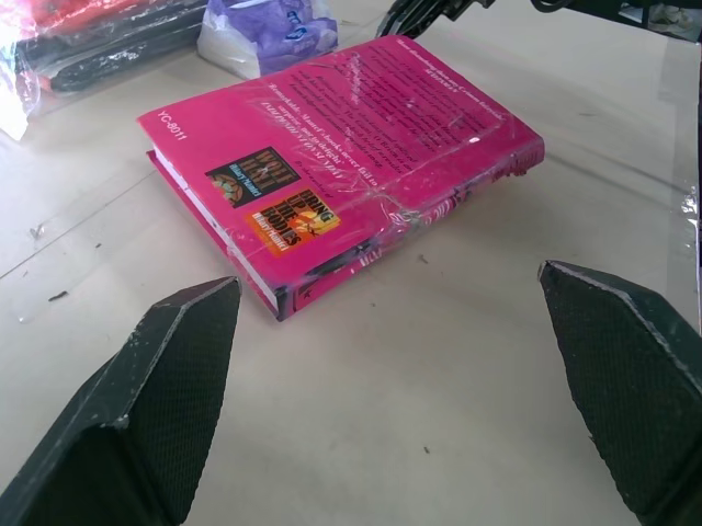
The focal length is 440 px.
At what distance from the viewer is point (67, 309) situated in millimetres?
208

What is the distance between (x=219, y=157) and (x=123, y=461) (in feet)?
0.653

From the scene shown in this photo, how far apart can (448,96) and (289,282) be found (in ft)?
0.629

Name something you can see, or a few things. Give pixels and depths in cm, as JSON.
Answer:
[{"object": "book", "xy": [351, 164], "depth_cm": 24.0}]

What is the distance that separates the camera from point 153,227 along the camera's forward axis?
0.245 meters

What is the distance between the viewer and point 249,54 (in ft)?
1.225

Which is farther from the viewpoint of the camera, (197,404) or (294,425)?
(294,425)

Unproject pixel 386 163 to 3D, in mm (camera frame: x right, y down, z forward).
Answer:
(20, -58, 246)

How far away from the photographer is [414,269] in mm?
244

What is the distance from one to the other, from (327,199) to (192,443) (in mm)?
163

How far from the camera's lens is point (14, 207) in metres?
0.248

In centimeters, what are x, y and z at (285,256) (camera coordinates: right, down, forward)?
(-3.0, -0.4, 19.9)

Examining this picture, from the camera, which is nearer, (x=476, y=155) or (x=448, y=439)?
(x=448, y=439)

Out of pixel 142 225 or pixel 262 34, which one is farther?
pixel 262 34

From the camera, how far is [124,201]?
0.258m

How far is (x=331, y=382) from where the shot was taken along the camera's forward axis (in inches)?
7.57

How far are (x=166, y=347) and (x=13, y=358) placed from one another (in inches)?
6.91

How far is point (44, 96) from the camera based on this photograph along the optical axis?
1.033 feet
